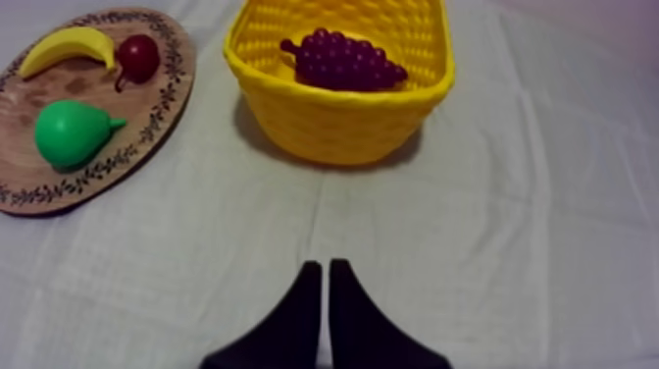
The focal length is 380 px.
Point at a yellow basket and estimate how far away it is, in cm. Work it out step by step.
Pixel: (341, 129)
Endpoints: (239, 82), (452, 82)
Apparent size = 452 - 239 = 213 px
Real size: about 15.4 cm
Depth = focal length * real size / apparent size = 380 * 15.4 / 213 = 27.5 cm
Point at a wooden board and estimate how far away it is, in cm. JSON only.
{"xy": [39, 191], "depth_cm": 27.8}
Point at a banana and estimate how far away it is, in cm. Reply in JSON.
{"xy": [78, 41], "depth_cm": 35.0}
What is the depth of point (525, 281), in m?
0.31
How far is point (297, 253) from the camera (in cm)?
29.7
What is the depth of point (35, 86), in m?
0.35
